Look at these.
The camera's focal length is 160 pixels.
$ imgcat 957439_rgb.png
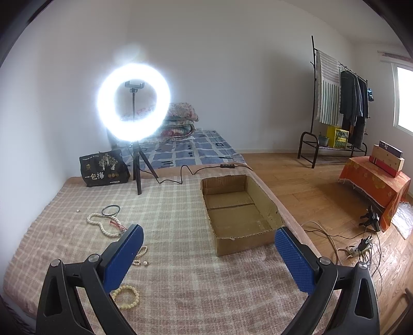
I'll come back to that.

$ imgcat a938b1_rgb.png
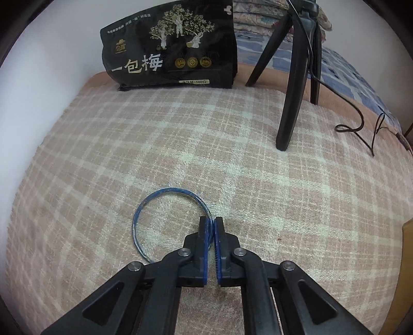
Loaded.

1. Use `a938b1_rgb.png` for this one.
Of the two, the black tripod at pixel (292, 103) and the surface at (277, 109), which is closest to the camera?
The black tripod at pixel (292, 103).
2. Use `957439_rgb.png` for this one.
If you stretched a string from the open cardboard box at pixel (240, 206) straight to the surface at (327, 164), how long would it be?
Roughly 192.1 cm.
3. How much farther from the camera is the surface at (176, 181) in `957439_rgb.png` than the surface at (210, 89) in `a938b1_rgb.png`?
41.2 cm.
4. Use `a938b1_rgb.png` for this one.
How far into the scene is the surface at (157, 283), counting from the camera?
Roughly 5.5 cm.
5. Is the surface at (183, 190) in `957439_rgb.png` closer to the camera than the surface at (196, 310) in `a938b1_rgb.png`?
Nope.
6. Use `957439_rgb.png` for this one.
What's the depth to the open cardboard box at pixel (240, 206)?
Roughly 47.6 cm.
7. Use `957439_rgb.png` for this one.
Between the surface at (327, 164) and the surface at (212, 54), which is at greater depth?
The surface at (327, 164).
